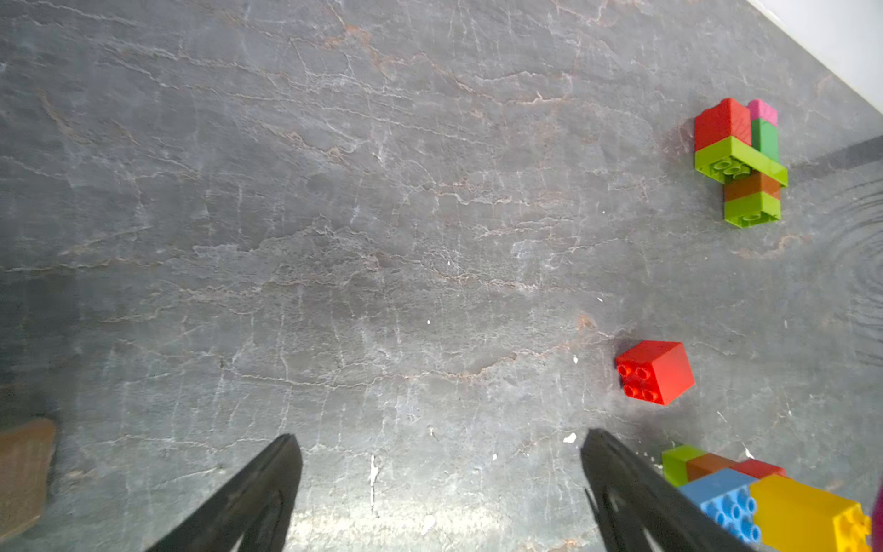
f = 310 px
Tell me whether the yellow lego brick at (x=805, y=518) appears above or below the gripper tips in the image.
below
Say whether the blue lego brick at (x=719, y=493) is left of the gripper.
no
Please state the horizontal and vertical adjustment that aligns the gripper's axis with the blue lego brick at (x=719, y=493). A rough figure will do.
right: 0.18 m / down: 0.12 m
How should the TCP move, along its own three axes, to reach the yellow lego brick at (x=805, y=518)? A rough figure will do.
right: 0.22 m / down: 0.11 m / forward: 0.04 m
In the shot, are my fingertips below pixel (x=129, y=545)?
no
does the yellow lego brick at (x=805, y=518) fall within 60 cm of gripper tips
yes
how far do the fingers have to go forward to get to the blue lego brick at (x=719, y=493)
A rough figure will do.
about 0.06 m
